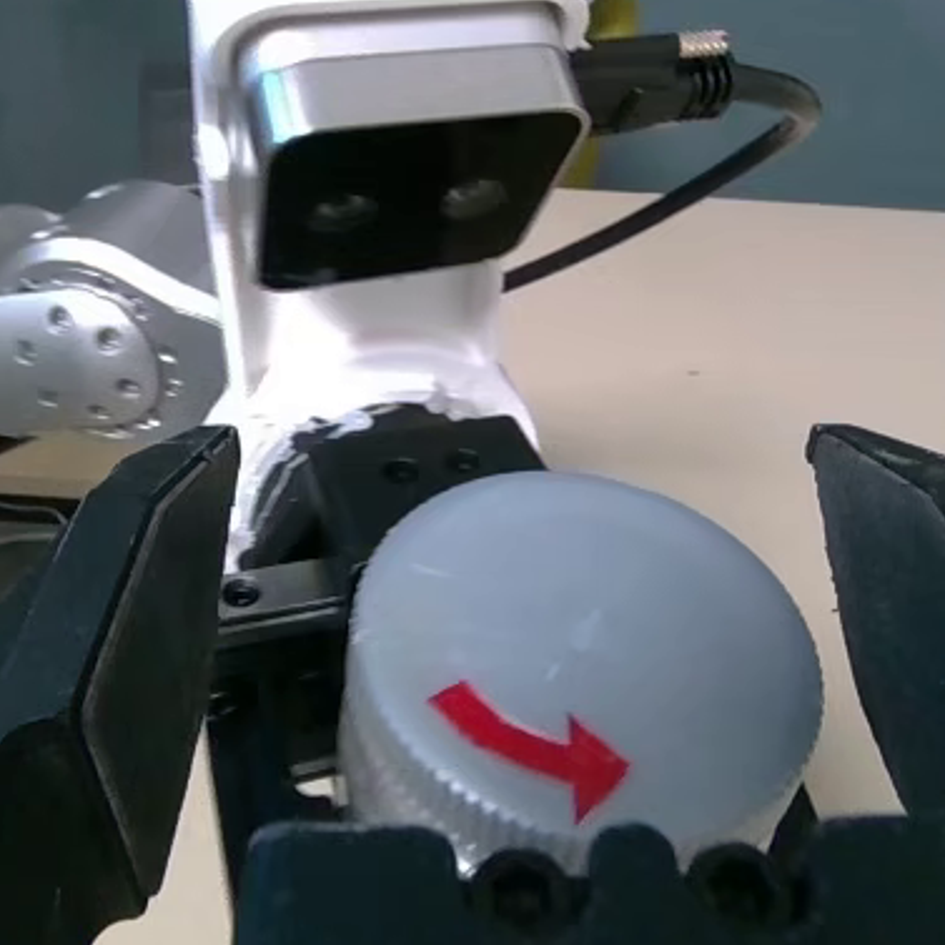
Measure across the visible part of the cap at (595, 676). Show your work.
Real size ≈ 4.7 cm
Opposite edges: (347, 665), (820, 686)
Size in the image = √((820 − 347)² + (686 − 665)²) = 473 px
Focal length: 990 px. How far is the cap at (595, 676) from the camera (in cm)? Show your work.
Depth = focal length × real size ÷ size in the image = 990 × 4.7 ÷ 473 = 9.8 cm
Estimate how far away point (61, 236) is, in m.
0.214
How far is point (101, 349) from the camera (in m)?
0.208
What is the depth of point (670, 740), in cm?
9.2
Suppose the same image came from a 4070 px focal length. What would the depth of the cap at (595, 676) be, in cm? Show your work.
Depth = focal length × real size ÷ size in the image = 4070 × 4.7 ÷ 473 = 40.4 cm
